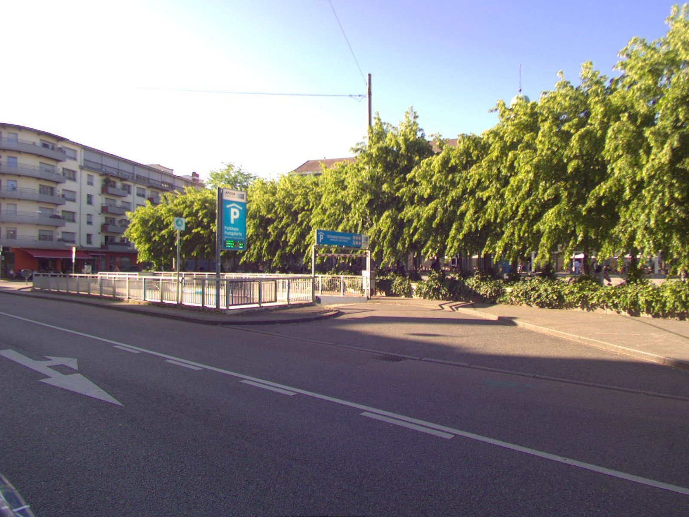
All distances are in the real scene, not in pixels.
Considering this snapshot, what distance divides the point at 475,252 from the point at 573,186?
452cm

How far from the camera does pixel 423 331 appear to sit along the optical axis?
10.6 m

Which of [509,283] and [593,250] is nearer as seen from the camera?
[593,250]

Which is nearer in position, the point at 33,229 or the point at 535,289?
the point at 535,289

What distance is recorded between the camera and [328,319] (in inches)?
513

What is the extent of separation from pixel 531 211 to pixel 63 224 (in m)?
59.2

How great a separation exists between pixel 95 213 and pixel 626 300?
220ft

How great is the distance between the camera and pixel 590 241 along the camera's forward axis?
14.0 metres

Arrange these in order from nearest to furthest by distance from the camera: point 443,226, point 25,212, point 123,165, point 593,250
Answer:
1. point 593,250
2. point 443,226
3. point 25,212
4. point 123,165

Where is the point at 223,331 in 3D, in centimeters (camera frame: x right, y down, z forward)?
(-307, 180, 1079)

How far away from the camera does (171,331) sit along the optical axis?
34.0ft

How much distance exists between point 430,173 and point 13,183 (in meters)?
55.3

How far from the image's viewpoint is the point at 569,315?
12.7 meters

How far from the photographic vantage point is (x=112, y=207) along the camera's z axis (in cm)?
6552

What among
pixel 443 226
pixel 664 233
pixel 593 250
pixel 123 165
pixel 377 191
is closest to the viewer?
pixel 664 233

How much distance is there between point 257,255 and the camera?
29.7 meters

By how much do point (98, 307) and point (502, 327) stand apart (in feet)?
48.8

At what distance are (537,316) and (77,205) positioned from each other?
208ft

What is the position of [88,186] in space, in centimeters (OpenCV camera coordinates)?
(-3727, -1012, 6101)

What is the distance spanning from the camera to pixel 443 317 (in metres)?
13.4

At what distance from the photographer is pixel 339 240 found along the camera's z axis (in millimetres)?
17615

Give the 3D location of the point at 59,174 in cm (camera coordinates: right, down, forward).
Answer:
(-3802, -1085, 5581)

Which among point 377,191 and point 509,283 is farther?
point 377,191
